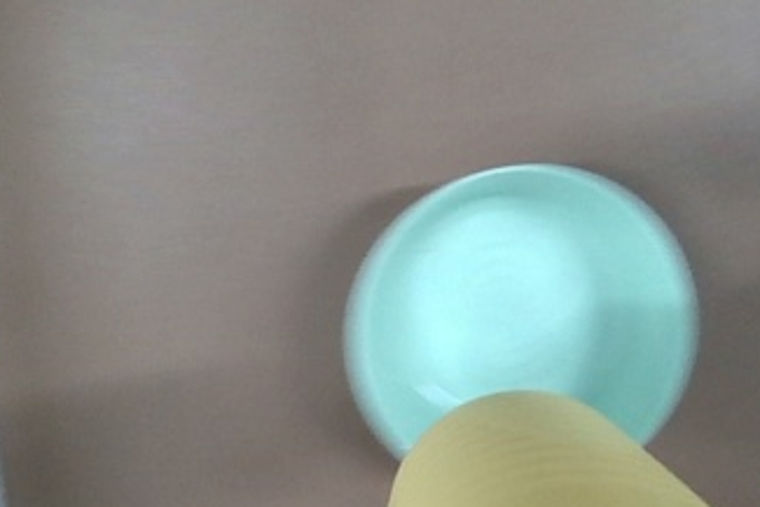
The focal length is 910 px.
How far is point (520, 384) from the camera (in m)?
0.367
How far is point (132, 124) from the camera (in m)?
0.340
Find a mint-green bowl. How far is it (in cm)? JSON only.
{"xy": [527, 274], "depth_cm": 35.9}
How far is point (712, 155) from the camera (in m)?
0.355
